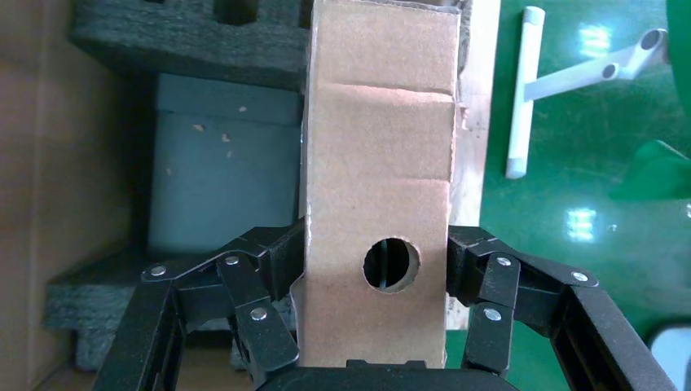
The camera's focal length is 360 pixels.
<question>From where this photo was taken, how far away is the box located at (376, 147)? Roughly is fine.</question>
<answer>12 cm</answer>
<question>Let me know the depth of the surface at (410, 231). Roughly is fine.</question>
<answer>13 cm</answer>
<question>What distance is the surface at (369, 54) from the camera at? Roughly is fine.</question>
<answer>12 cm</answer>
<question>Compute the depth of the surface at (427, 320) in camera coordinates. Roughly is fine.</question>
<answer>13 cm</answer>
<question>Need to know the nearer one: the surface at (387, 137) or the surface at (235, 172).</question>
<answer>The surface at (387, 137)</answer>
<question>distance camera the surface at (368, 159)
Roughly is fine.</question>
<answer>12 cm</answer>
